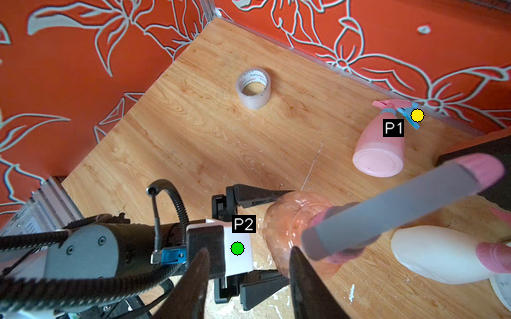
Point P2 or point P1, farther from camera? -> point P1
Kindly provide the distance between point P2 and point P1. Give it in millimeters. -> 527mm
